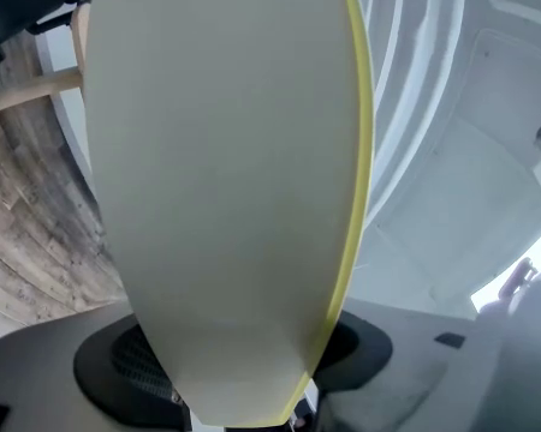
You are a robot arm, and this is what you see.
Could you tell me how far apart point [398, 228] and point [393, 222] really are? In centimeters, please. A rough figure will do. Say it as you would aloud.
Eleven centimetres.
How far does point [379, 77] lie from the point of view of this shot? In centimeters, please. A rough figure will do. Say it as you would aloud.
Ninety-two centimetres.
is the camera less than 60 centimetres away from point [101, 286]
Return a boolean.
False
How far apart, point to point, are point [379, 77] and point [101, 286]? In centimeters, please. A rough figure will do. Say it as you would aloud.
Two hundred thirty-eight centimetres.
